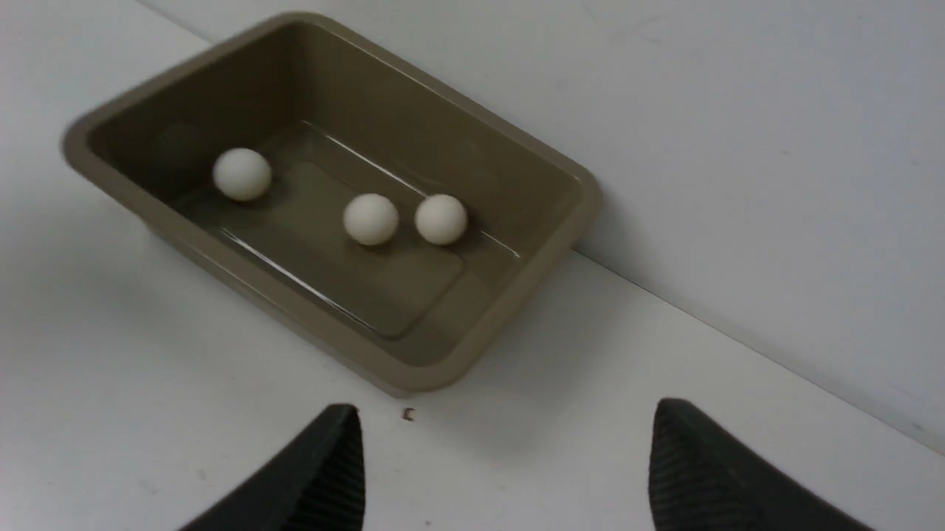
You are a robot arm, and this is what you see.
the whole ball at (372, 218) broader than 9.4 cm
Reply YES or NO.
NO
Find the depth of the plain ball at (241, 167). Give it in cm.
Somewhere near 49.8 cm.
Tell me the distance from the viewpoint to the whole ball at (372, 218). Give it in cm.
It's 49.9 cm away.
